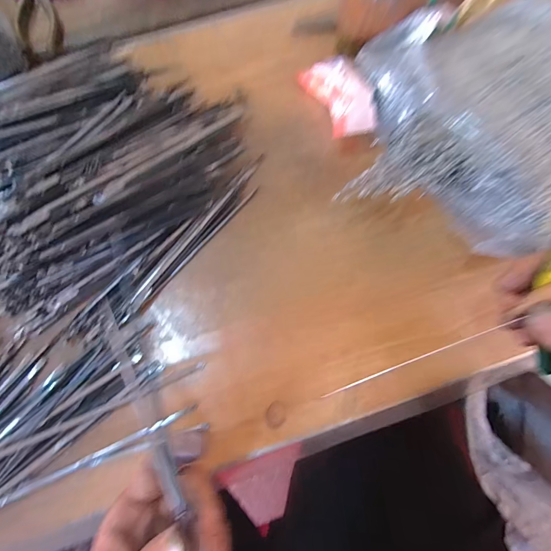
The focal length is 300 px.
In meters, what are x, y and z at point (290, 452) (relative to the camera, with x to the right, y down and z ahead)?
(0.017, 0.233, 0.396)

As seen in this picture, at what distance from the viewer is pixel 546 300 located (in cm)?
17.9

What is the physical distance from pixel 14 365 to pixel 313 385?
267 mm

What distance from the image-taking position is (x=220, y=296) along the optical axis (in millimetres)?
280

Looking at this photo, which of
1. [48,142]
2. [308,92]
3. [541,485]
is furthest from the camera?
[541,485]

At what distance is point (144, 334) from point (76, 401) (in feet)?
0.248

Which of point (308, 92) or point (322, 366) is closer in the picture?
point (322, 366)

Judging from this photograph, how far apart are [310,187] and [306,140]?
0.060 meters

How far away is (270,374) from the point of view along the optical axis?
26.7cm

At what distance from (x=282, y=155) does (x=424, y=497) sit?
41.3cm

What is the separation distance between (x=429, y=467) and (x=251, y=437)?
0.807 ft

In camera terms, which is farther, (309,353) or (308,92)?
(308,92)

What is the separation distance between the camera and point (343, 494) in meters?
0.376

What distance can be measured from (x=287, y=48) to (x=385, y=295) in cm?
30.9

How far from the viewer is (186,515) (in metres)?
0.146

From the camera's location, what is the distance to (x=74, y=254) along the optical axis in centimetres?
24.2

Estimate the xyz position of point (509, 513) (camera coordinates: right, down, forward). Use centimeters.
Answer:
(28.1, 29.1, 39.5)

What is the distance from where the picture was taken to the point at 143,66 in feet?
1.036

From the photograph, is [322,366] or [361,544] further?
[361,544]

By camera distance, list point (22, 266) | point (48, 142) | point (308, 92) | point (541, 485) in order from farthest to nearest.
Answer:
point (541, 485) → point (308, 92) → point (48, 142) → point (22, 266)

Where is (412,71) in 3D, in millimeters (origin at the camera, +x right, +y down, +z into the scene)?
(113, -172, 272)

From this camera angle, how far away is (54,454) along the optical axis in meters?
0.226

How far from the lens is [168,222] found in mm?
272
